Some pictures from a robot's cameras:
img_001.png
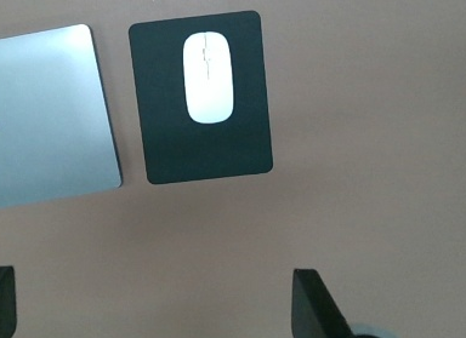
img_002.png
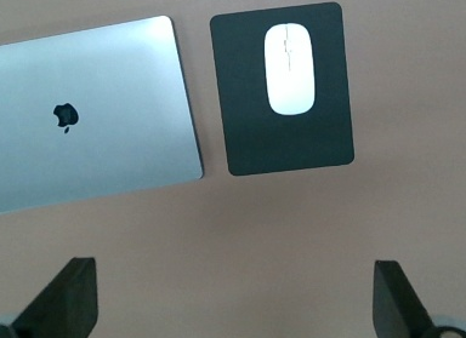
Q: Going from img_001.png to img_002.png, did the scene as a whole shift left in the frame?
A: No
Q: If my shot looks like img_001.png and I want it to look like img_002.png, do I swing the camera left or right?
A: Left
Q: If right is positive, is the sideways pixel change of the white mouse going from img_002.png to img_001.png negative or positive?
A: Negative
